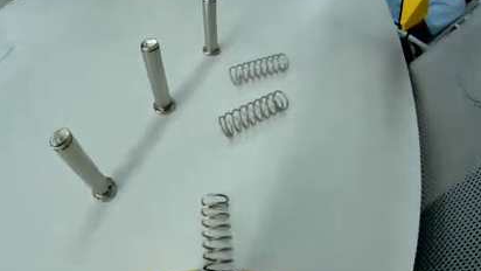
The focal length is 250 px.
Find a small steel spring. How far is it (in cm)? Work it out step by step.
Location: (215, 203)
Opposite edges: (202, 243), (230, 240)
Span in the image = sqrt((230 - 202)^2 + (243 - 240)^2) = 28 px
Actual span ≈ 1.5 cm
Distance from the camera = focal length * actual span / span in the image = 250 * 1.5 / 28 = 13.4 cm
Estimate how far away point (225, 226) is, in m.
0.136
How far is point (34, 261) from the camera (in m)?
0.123
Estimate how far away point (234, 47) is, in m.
0.221
